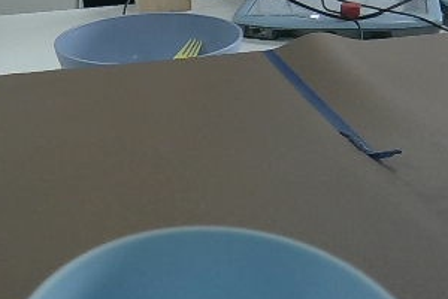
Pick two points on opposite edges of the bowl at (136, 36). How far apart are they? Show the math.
Actual size ~ 19.7 cm
Edge pixels: (54, 45), (240, 29)
Size in pixels = sqrt((240 - 54)**2 + (45 - 29)**2) = 187 px
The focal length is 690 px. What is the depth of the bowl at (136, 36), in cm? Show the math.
Depth = focal length * actual size / size in pixels = 690 * 19.7 / 187 = 72.7 cm
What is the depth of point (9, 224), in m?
0.38
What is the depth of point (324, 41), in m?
0.63
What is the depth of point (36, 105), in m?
0.55
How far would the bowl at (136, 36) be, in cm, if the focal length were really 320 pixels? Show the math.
Depth = focal length * actual size / size in pixels = 320 * 19.7 / 187 = 33.7 cm
